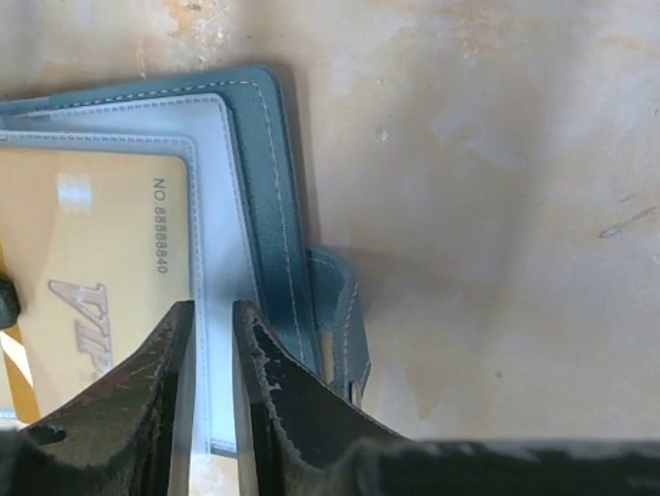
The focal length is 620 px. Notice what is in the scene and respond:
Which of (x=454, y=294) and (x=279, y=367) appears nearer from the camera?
(x=279, y=367)

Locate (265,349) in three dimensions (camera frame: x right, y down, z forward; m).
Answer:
(-0.012, 0.018, 0.109)

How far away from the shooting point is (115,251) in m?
0.147

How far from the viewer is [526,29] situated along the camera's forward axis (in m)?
0.115

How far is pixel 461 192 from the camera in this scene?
5.06 inches

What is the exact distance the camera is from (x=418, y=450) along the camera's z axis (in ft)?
0.114

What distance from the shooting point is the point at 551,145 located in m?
0.120

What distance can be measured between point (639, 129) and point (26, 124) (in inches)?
5.16

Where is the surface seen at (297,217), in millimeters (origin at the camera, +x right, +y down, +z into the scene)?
(-8, -7, 138)

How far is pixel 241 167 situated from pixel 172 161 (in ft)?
0.053

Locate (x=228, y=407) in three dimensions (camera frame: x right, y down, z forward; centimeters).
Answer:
(-2.7, 4.2, 16.1)

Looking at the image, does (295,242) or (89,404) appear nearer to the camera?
(89,404)

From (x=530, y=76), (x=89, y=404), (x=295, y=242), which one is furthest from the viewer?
(x=295, y=242)

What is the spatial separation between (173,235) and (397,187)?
53mm

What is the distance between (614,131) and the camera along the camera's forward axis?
116 millimetres

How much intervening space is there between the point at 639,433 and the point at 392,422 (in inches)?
1.96

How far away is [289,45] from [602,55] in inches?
2.27

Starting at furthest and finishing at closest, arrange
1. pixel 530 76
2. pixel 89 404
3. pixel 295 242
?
pixel 295 242
pixel 530 76
pixel 89 404

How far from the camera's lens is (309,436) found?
74 millimetres

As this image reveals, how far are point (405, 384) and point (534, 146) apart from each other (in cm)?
6.1

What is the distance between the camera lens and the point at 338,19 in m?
0.124

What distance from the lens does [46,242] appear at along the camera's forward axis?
0.148 meters

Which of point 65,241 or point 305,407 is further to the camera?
point 65,241
